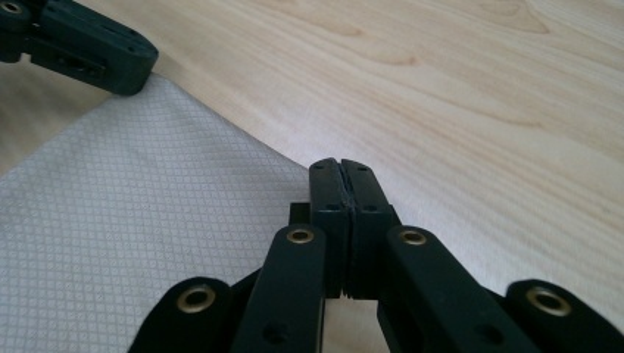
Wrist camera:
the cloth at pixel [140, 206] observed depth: 12.9 cm
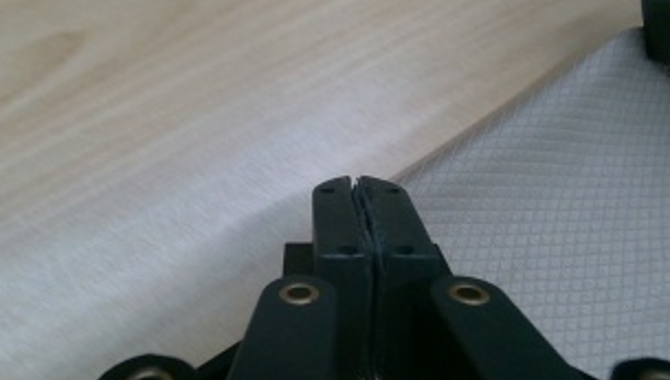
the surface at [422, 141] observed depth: 13.6 cm
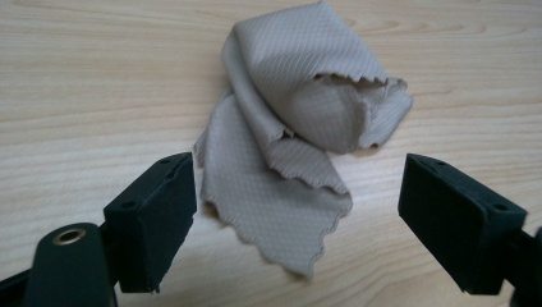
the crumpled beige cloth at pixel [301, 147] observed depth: 14.2 cm
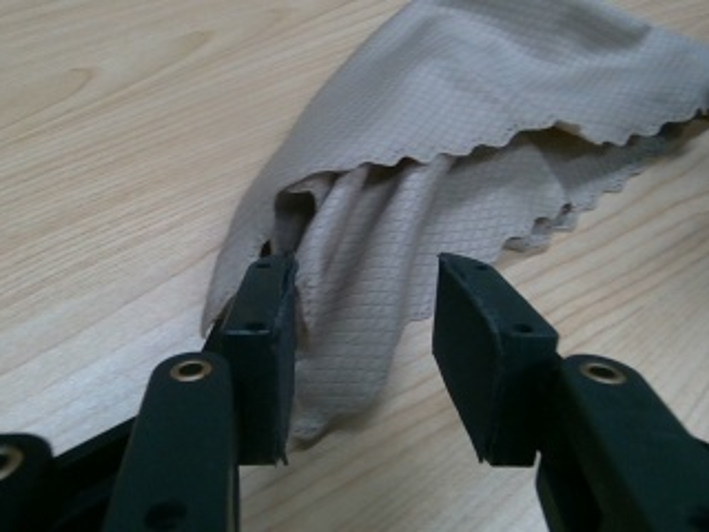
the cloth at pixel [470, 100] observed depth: 15.7 cm
